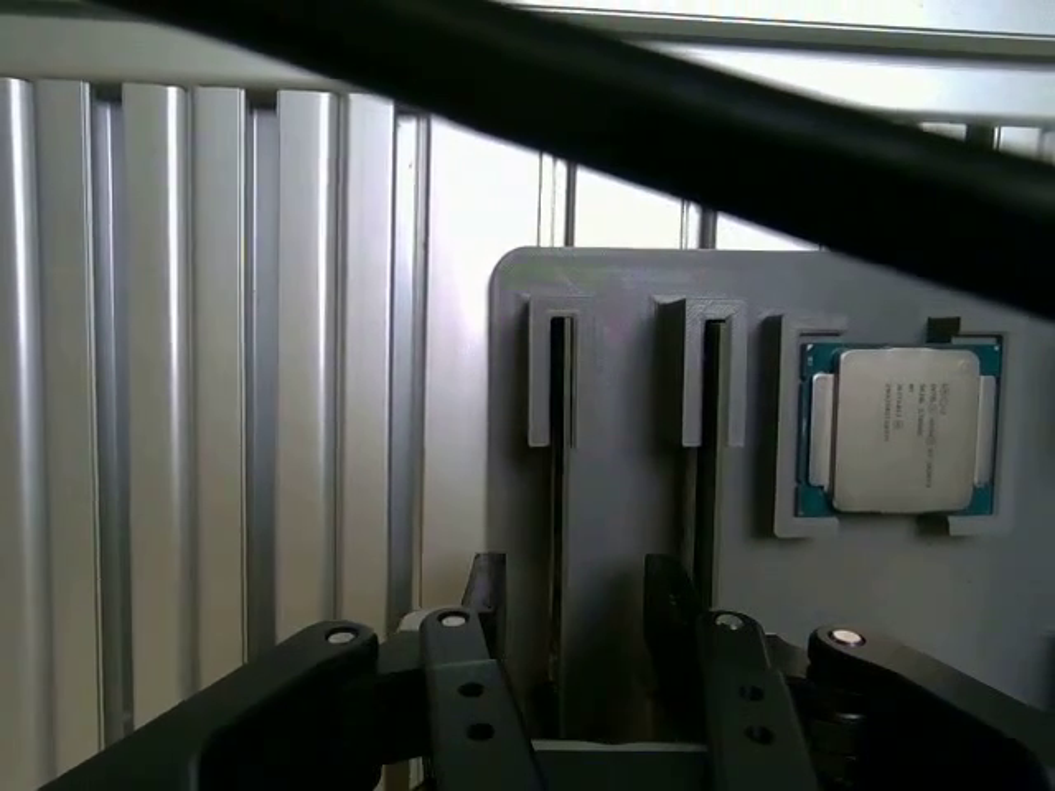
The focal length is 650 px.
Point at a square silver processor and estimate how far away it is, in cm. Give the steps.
Position in the image: (907, 402)
Endpoints: (902, 514), (909, 347)
Span in the image = sqrt((909 - 902)^2 + (514 - 347)^2) = 167 px
Physical span ≈ 4.3 cm
Distance from the camera = focal length * physical span / span in the image = 650 * 4.3 / 167 = 16.7 cm
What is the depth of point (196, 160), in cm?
17.5
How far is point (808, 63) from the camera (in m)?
0.181
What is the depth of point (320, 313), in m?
0.179
